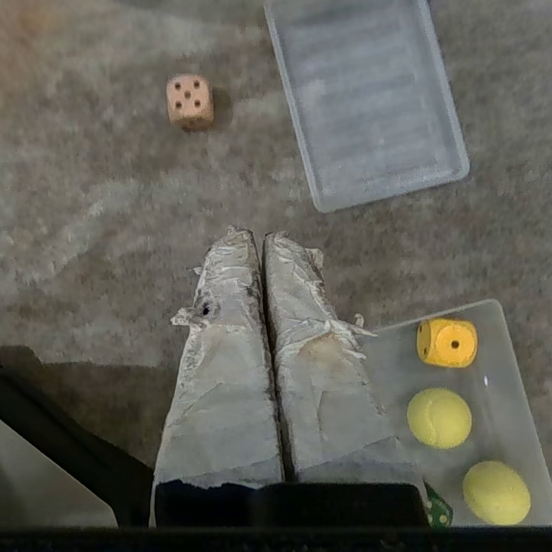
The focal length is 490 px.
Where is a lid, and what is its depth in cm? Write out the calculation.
Pixel: (366, 100)
Edges: (289, 110), (445, 70)
Size in the image = sqrt((445 - 289)^2 + (110 - 70)^2) = 161 px
True size ≈ 18.9 cm
Distance from the camera = focal length * true size / size in the image = 490 * 18.9 / 161 = 57.5 cm
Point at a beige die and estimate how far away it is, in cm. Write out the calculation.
Pixel: (190, 100)
Edges: (187, 74), (193, 129)
Size in the image = sqrt((193 - 187)^2 + (129 - 74)^2) = 55 px
True size ≈ 6.1 cm
Distance from the camera = focal length * true size / size in the image = 490 * 6.1 / 55 = 54.3 cm
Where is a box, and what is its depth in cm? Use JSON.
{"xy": [497, 360], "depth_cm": 53.0}
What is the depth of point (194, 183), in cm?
60.7
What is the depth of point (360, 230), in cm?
59.0
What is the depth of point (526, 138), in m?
0.577
